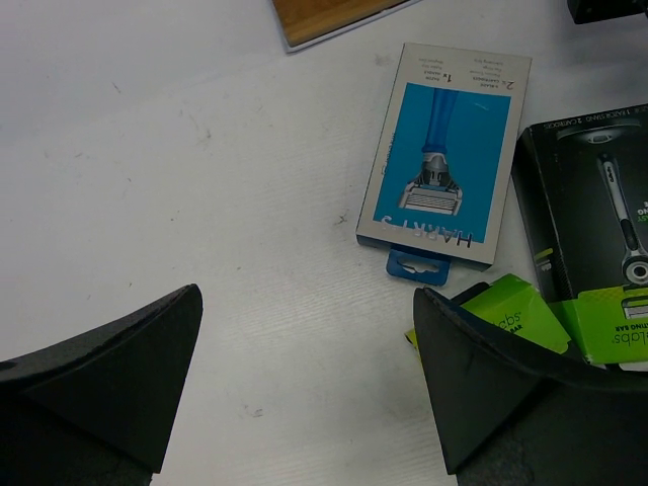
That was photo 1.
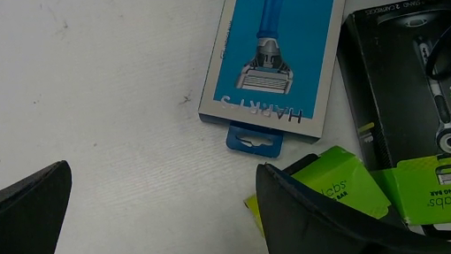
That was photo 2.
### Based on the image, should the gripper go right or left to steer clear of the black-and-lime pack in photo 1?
left

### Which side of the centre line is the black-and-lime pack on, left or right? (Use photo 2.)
right

